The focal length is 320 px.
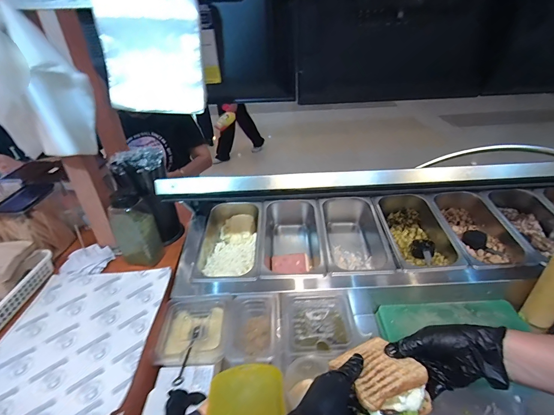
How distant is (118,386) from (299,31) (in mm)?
783

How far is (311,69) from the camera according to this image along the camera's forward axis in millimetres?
743

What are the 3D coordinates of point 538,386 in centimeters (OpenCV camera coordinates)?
(31.3, 21.4, 36.7)

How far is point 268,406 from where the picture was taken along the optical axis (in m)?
0.600

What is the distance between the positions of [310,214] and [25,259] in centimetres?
78.7

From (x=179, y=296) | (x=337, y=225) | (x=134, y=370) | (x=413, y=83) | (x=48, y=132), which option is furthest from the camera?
(x=337, y=225)

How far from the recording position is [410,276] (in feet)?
2.618

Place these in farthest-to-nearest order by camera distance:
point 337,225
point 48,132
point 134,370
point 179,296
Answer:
point 337,225 → point 179,296 → point 48,132 → point 134,370

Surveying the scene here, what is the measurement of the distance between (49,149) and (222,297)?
1.640 feet

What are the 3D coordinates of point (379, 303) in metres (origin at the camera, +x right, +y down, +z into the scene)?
(0.265, 0.248, 0.813)

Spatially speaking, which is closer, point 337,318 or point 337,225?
point 337,318

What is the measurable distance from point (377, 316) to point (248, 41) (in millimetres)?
720

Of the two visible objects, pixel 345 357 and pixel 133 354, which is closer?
pixel 345 357

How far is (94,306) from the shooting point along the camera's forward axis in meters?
0.744

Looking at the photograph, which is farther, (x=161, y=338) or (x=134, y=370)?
(x=161, y=338)

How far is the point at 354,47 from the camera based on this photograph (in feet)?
2.370

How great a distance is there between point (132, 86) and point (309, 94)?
1.270 ft

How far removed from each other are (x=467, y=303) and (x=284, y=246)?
1.774ft

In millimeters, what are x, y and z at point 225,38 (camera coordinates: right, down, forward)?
(-108, -355, 697)

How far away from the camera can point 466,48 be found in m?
0.700

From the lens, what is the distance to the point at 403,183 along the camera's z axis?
26.52 inches

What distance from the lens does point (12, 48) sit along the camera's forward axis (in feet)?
1.988

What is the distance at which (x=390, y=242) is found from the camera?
2.915ft
